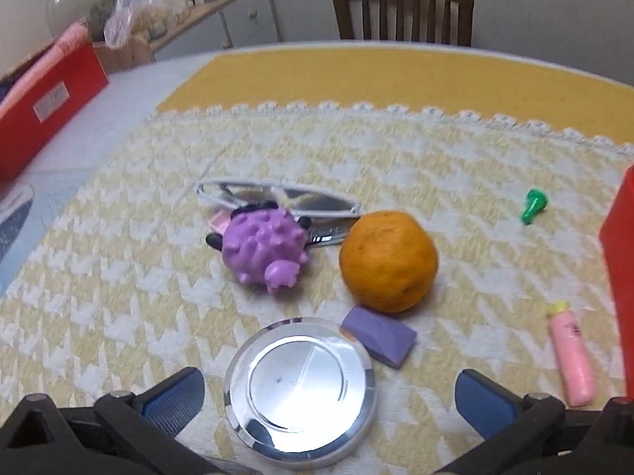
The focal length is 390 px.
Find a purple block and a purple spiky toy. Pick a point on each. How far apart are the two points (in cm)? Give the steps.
Purple block: pixel (381, 335), depth ≈ 20.1 cm
Purple spiky toy: pixel (264, 249), depth ≈ 21.6 cm
Gap across the image ≈ 7.9 cm
Depth gap = 21.6 − 20.1 = 1.5 cm
Straight-line distance = √(gap across the image² + depth gap²) = √(7.9² + 1.5²) = 8.0 cm
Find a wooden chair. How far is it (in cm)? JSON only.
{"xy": [402, 4], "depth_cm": 87.7}
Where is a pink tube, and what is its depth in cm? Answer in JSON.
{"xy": [570, 353], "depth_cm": 17.8}
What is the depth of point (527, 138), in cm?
30.6
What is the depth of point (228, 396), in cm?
18.3
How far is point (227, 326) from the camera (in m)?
0.23
